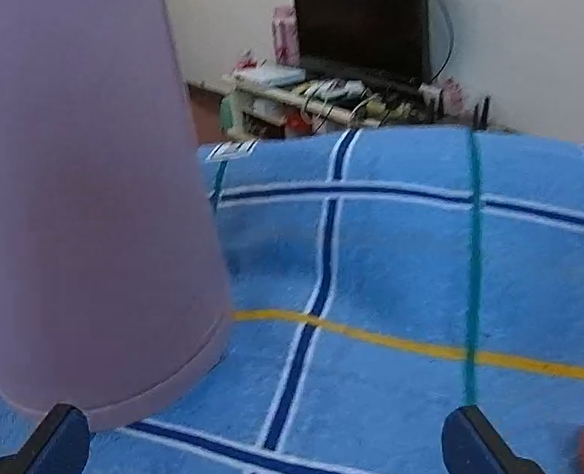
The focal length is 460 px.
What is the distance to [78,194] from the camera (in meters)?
0.14

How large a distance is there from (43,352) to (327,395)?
114 millimetres

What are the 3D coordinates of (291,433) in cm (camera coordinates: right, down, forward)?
(0.0, 7.5, 16.5)

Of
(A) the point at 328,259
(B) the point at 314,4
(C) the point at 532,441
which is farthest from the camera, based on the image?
(B) the point at 314,4

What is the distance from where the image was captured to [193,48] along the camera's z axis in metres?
3.60

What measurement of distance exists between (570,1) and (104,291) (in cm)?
146.4

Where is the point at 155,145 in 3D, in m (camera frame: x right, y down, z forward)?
(-0.048, -0.033, 0.157)

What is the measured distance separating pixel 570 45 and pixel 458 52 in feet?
1.51

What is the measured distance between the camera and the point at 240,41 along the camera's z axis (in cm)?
287.3

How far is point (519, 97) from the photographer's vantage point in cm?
136.4

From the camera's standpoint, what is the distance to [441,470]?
144mm

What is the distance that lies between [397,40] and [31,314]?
1684 mm

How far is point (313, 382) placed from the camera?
186 mm

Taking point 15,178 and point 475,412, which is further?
point 15,178

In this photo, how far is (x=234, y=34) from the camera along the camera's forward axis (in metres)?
2.91

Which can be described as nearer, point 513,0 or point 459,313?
point 459,313

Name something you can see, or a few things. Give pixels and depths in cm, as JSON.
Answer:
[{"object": "lilac kettle", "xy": [34, 124], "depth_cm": 11.9}, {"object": "blue checked cloth", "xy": [371, 274], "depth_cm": 22.8}]

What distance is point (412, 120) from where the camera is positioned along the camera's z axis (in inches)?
55.95
